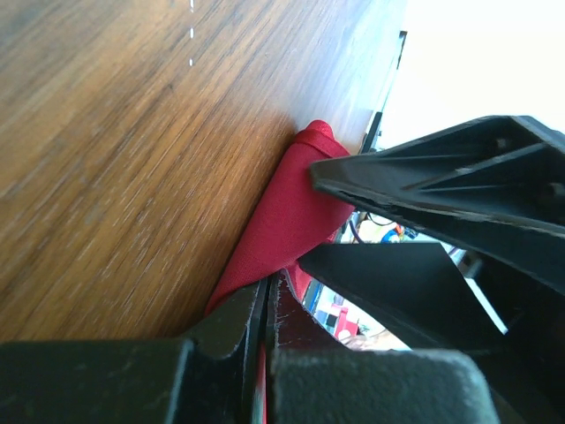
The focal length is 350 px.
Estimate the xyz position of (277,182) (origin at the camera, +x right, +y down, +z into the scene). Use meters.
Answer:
(-0.004, -0.013, 0.135)

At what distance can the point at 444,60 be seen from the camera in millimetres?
683

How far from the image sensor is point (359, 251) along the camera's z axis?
16.2 cm

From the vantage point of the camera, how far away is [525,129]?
4.89 inches

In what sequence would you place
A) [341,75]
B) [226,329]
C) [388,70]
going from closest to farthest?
[226,329] → [341,75] → [388,70]

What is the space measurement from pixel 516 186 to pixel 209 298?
115mm

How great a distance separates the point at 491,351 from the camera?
0.130 metres

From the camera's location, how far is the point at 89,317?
0.209ft

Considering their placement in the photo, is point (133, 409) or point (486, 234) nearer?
point (133, 409)

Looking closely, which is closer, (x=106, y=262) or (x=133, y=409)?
(x=133, y=409)

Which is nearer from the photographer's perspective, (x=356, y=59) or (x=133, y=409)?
(x=133, y=409)

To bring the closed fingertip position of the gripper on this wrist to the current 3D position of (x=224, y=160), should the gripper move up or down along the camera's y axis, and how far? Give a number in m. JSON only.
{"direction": "up", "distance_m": 0.040}

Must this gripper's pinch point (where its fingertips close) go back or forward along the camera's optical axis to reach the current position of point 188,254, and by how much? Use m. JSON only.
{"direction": "back", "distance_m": 0.054}

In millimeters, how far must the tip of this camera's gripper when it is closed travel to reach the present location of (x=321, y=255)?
26

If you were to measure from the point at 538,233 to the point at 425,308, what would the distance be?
60mm

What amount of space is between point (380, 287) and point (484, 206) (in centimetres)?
5.5

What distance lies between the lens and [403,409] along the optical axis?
0.097 feet

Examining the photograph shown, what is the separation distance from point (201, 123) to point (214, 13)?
0.076ft

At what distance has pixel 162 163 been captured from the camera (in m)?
0.071

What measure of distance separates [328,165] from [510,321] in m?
0.097

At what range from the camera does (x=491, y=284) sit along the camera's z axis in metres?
0.151

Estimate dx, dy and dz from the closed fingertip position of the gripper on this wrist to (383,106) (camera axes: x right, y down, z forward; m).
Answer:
(0.189, -0.230, 0.502)

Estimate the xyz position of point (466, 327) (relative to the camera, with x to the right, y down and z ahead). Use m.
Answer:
(0.072, 0.045, 0.137)

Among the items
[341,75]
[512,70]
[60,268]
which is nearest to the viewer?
[60,268]

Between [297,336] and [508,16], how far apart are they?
777mm

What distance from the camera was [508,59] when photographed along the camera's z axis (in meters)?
0.680

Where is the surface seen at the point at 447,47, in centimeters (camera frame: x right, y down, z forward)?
(30.9, -32.5, 66.1)
